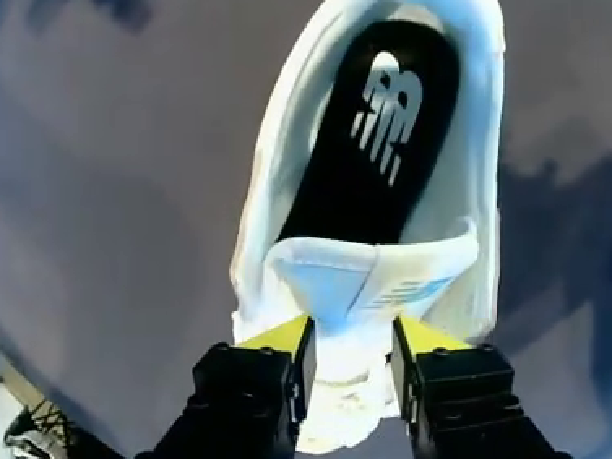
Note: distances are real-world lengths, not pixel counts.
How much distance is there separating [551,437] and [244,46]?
1.533ft

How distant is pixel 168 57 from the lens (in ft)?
0.640

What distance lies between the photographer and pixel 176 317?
25.0cm

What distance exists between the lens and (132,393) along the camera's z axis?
0.293 metres

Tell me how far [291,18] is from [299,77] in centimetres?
9.8

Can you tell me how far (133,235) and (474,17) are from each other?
249 millimetres

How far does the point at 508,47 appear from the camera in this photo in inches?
6.43

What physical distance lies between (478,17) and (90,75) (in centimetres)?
26.1

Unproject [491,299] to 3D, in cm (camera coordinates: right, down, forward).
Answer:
(6.4, 2.6, 10.7)

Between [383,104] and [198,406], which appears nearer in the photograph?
[198,406]

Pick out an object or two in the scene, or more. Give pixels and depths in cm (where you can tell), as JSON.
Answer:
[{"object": "insole", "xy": [374, 117], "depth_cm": 15.5}, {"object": "tongue", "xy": [374, 270]}]

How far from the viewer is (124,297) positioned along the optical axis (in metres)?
0.254

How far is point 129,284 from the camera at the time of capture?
249 mm

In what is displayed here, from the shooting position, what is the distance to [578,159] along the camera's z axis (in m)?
0.176

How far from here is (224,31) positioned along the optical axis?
0.186 m

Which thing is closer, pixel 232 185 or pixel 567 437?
pixel 232 185

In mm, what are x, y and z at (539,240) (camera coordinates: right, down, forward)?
(159, 12, 196)

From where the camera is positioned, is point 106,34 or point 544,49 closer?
point 544,49
